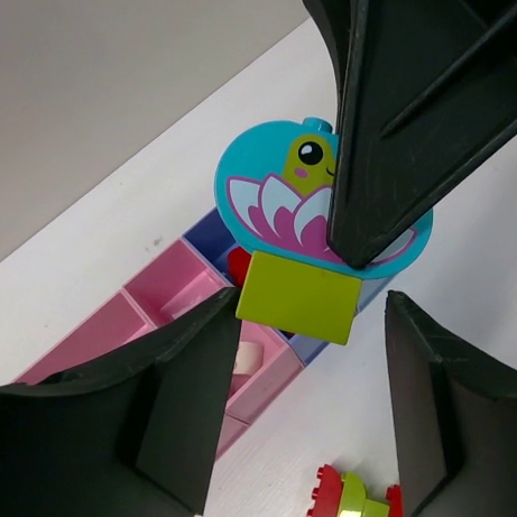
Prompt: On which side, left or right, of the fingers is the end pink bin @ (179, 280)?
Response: left

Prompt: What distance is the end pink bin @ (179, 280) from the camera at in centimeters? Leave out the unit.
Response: 47.6

